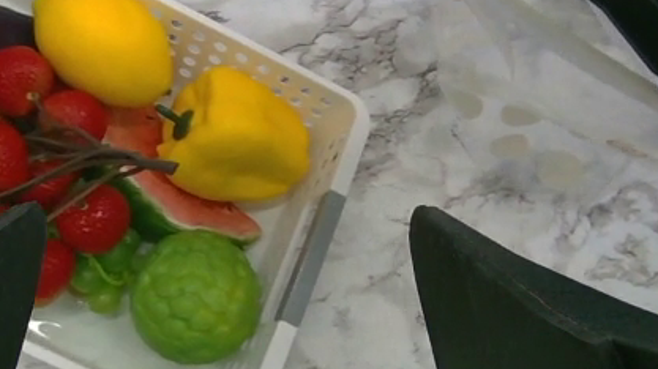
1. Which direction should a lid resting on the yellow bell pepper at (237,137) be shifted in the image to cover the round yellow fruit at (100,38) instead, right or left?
left
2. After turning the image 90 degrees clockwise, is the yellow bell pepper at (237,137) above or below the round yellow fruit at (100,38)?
below
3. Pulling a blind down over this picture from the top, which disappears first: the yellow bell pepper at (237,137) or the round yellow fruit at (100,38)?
the round yellow fruit
